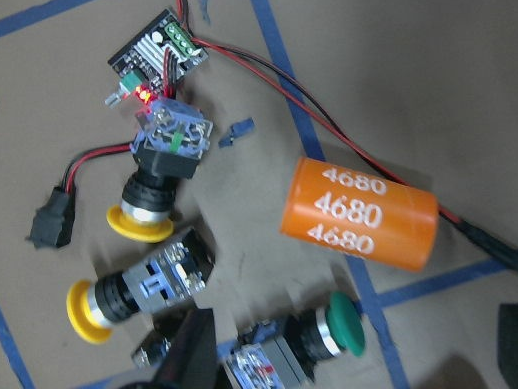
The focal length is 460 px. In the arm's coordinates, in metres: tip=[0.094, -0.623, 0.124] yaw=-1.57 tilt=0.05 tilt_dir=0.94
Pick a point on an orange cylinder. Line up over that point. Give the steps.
Orange cylinder: pixel (361, 214)
Spot straight below the gripper: (348, 244)
Error right in the picture: about 0.007 m
Error up in the picture: about 0.017 m
Picture right, in the arm's axes = (cos(yaw), sin(yaw)) = (cos(-1.57), sin(-1.57)) = (0.001, -1.000)
Picture up, in the arm's axes = (-sin(yaw), cos(yaw)) = (1.000, 0.001)
Move = error right * picture right + error up * picture up = 0.007 * (0.001, -1.000) + 0.017 * (1.000, 0.001) = (0.017, -0.007) m
Goal = tip + move = (0.094, -0.623) + (0.017, -0.007) = (0.111, -0.630) m
Distance to move = sqrt(0.017^2 + (-0.007)^2) = 0.018 m
Lined up before moving (within 0.02 m)? 0.018 < 0.02, so yes
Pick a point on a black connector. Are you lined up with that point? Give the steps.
Black connector: pixel (52, 223)
Spot straight below the gripper: (348, 244)
Error right in the picture: about -0.183 m
Error up in the picture: about 0.007 m
Picture right, in the arm's axes = (cos(yaw), sin(yaw)) = (cos(-1.57), sin(-1.57)) = (0.001, -1.000)
Picture up, in the arm's axes = (-sin(yaw), cos(yaw)) = (1.000, 0.001)
Move = error right * picture right + error up * picture up = -0.183 * (0.001, -1.000) + 0.007 * (1.000, 0.001) = (0.007, 0.183) m
Goal = tip + move = (0.094, -0.623) + (0.007, 0.183) = (0.101, -0.440) m
Distance to move = sqrt(0.007^2 + 0.183^2) = 0.183 m
Lined up (within 0.02 m)? 0.183 >= 0.02, so no
